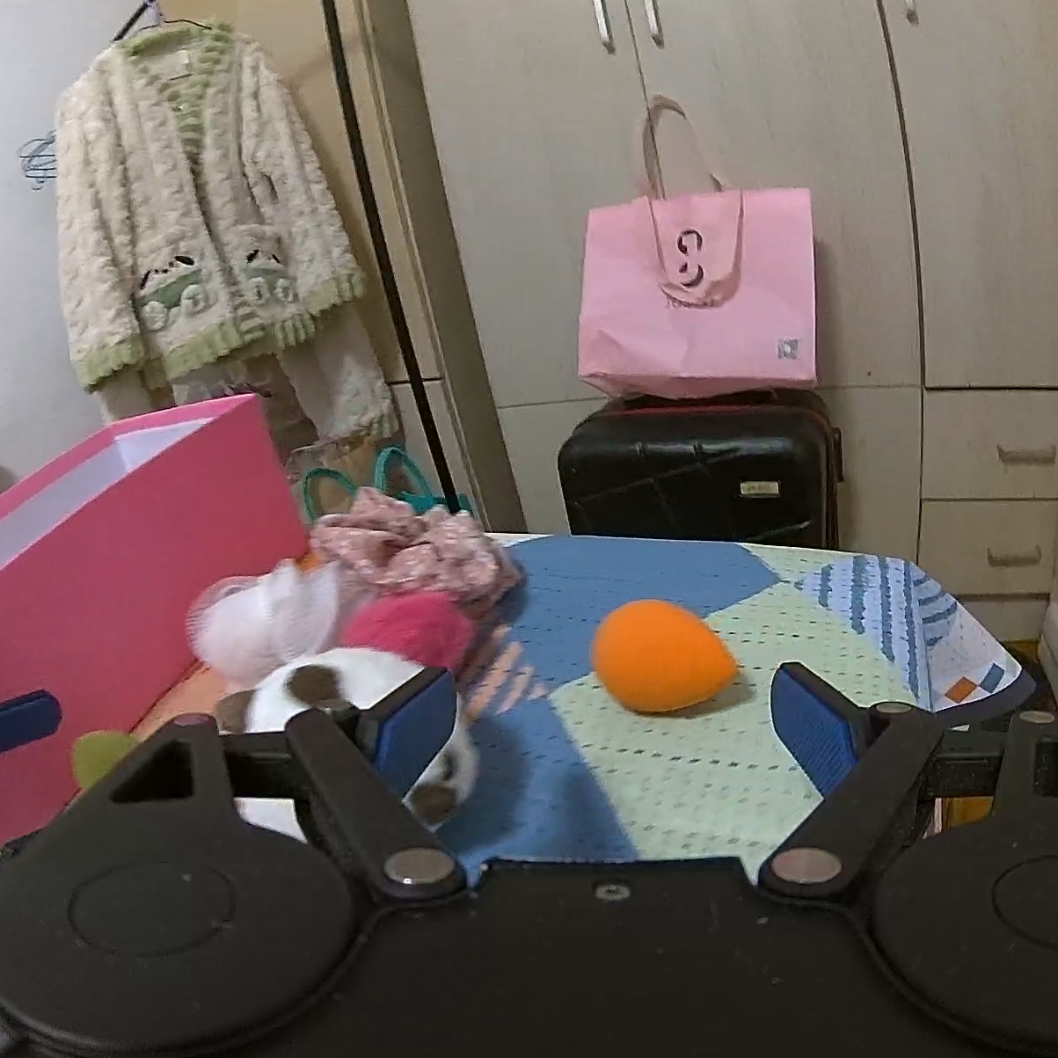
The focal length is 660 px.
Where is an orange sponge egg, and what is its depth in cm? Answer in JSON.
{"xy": [661, 656], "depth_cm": 22.1}
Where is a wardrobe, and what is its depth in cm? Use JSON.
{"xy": [754, 97], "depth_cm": 74.2}
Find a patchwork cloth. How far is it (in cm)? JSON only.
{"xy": [710, 766], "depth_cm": 21.1}
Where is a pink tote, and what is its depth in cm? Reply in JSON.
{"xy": [701, 299], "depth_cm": 79.7}
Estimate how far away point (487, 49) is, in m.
0.799
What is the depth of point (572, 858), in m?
0.184
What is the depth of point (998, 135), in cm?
65.7
